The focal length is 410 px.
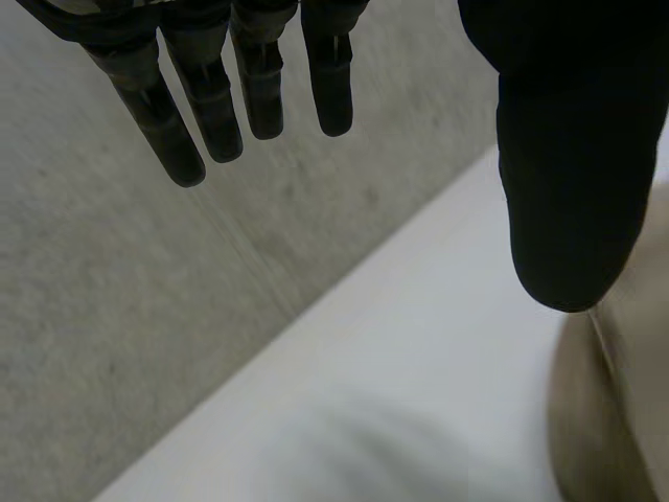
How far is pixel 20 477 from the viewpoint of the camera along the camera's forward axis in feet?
1.368

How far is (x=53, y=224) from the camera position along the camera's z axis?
44.2 cm

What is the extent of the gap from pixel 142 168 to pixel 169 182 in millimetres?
34

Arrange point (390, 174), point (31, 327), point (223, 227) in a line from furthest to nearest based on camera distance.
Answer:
point (390, 174), point (223, 227), point (31, 327)

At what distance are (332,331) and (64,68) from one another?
424 millimetres

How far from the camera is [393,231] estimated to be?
66.3 cm

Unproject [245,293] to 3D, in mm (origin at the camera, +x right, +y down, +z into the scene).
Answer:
(-119, 51, 541)

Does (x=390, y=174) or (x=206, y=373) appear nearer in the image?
(x=206, y=373)

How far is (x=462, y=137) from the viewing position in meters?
0.754

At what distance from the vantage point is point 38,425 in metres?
0.426

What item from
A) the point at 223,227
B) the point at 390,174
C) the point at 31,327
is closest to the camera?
the point at 31,327

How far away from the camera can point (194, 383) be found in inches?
19.82

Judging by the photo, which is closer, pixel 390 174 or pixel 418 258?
pixel 418 258

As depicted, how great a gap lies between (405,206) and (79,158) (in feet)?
1.509

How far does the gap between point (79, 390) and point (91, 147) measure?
0.890 feet

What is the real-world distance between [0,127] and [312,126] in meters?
0.366

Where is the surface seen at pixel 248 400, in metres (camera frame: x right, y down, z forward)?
(-0.095, 0.159, 0.447)

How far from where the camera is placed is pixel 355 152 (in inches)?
25.10

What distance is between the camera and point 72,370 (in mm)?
443

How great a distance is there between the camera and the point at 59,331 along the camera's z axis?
17.27 inches

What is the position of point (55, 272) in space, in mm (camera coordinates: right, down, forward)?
(-303, 20, 440)

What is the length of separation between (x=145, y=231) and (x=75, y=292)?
0.099 meters

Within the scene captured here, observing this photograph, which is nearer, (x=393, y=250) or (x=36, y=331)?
(x=36, y=331)
